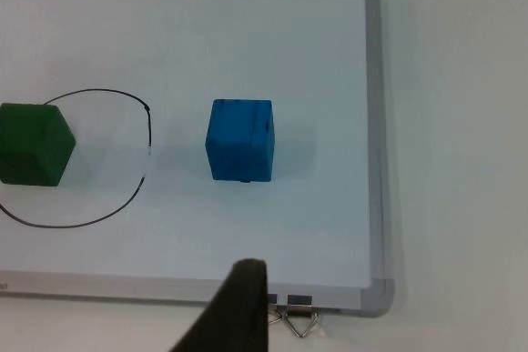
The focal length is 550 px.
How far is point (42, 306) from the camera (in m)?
0.412
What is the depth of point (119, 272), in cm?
42.2
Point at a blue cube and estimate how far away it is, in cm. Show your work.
Position in the image: (241, 140)
Endpoints: (239, 99), (239, 181)
Apparent size = 181 - 99 = 82 px
True size ≈ 6.9 cm
Distance from the camera = focal length * true size / apparent size = 550 * 6.9 / 82 = 46.3 cm
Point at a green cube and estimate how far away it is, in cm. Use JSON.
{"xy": [35, 144], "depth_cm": 44.2}
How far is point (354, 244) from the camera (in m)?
0.427
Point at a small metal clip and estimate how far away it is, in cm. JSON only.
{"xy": [296, 316], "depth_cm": 39.9}
